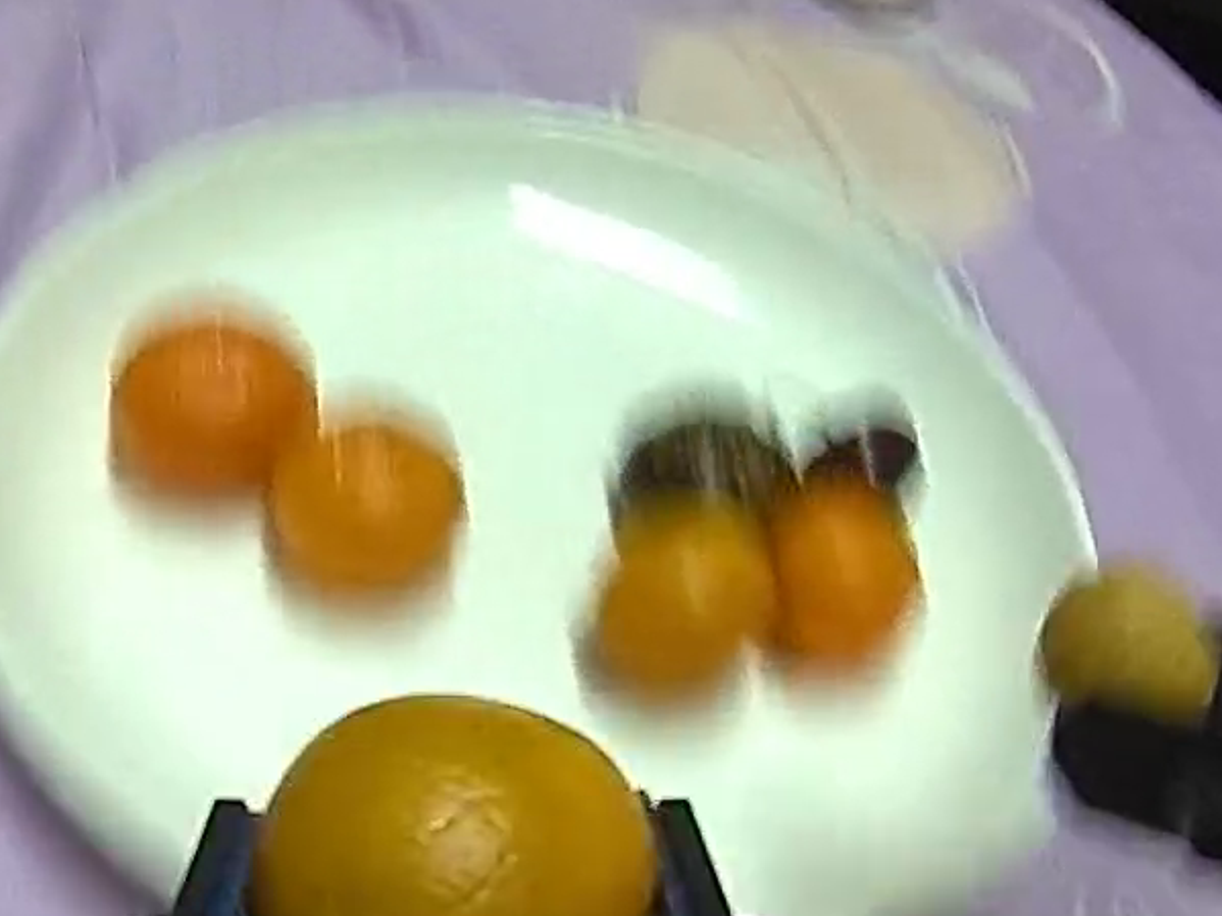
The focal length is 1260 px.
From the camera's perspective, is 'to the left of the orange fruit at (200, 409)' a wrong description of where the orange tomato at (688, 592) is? Yes.
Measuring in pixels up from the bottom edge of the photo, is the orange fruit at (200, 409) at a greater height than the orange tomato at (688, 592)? Yes.
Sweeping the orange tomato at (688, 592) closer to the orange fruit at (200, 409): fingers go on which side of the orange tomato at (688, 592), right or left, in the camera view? Right.
